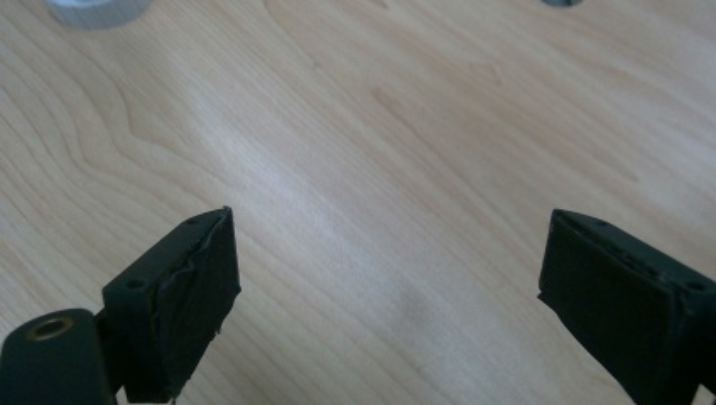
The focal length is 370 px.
The spot at [252, 80] sits 201 mm from the camera.
Between the spot at [355, 367] and the spot at [108, 90], the one that lies farther from the camera is the spot at [108, 90].
The spot at [492, 230] appears at a camera distance of 185 mm.
As the crow flies, the spot at [100, 270] to the spot at [492, 230] is 184 mm.
Along the camera's viewing axis, the spot at [559, 73] is 222 mm out.
The spot at [559, 73] and the spot at [355, 367] sit about 205 mm from each other.
Relative to the camera, the spot at [372, 338] sits at a depth of 163 mm.
